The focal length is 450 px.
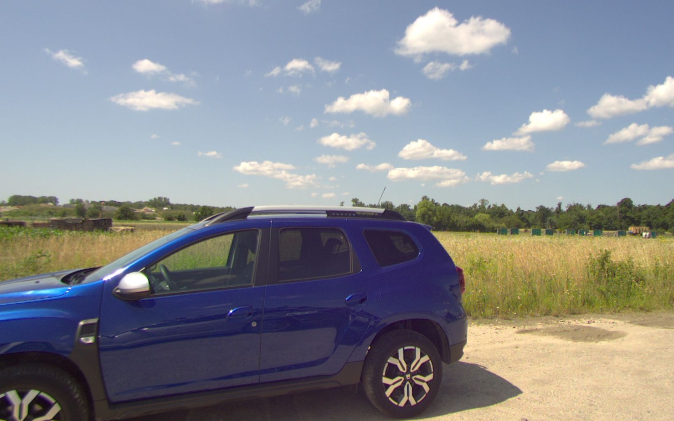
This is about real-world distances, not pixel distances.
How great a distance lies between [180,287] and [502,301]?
6.03 metres

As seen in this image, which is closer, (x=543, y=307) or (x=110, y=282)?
(x=110, y=282)

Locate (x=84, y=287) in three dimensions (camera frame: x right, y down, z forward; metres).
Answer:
(-1.63, 0.48, 2.91)

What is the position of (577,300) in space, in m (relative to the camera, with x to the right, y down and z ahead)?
(4.79, 1.74, 8.98)

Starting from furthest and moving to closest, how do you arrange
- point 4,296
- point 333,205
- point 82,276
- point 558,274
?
1. point 558,274
2. point 333,205
3. point 82,276
4. point 4,296

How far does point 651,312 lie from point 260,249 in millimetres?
8708

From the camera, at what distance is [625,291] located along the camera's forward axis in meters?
9.35

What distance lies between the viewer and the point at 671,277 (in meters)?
10.4

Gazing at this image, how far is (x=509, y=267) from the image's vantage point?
29.1 ft

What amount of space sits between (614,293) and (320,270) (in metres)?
7.44

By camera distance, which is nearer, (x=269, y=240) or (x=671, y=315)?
(x=269, y=240)

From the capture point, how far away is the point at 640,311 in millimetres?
8732

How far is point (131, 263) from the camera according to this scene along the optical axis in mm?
3065

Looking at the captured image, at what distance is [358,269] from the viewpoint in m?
3.61

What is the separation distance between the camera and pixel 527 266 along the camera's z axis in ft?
32.5

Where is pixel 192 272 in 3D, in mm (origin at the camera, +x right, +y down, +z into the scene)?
(-1442, 601, 4488)

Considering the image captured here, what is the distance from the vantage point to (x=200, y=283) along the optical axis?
14.4 feet

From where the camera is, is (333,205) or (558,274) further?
(558,274)

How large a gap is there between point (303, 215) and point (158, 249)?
1160mm

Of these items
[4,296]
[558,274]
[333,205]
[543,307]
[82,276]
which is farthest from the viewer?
[558,274]

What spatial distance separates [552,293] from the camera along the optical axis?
8.46 meters

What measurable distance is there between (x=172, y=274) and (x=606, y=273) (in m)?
9.34

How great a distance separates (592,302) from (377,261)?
734cm
